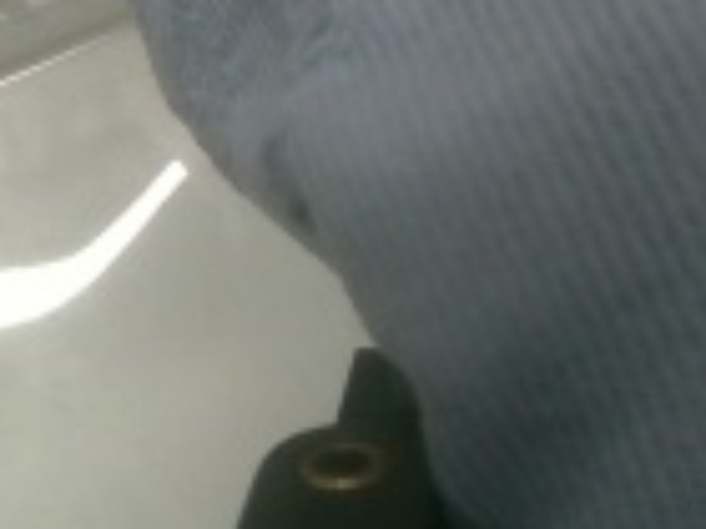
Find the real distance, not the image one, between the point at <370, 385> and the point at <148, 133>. 25 centimeters
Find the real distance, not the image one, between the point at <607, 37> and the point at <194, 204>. 27 centimeters
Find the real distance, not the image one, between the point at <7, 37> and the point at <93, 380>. 10 centimeters
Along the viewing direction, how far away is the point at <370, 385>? 9 centimeters
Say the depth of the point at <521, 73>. 7 centimeters
